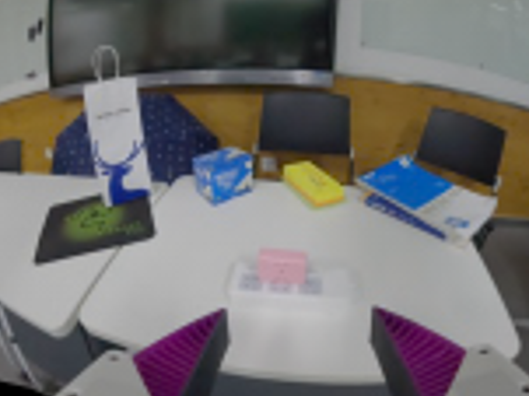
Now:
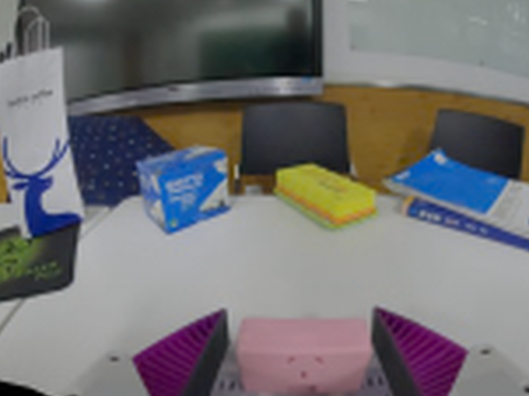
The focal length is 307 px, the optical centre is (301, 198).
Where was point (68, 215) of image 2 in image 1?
[140, 190]
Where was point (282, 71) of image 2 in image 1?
[298, 65]
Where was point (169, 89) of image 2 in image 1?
[198, 72]
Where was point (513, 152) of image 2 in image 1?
[493, 154]
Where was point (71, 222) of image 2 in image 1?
[142, 195]
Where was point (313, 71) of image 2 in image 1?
[325, 65]
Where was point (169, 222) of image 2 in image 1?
[216, 197]
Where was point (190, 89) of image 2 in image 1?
[217, 74]
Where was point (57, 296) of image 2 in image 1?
[145, 245]
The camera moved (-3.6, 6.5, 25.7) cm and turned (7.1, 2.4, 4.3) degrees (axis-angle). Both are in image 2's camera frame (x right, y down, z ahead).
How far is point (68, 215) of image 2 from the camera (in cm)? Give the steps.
In image 1: (140, 190)
Lens distortion: too large to triangulate
Depth by eye ≈ 38.2 cm
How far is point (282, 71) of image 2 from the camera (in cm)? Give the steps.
In image 1: (298, 65)
Lens distortion: too large to triangulate
Depth by eye ≈ 126.5 cm
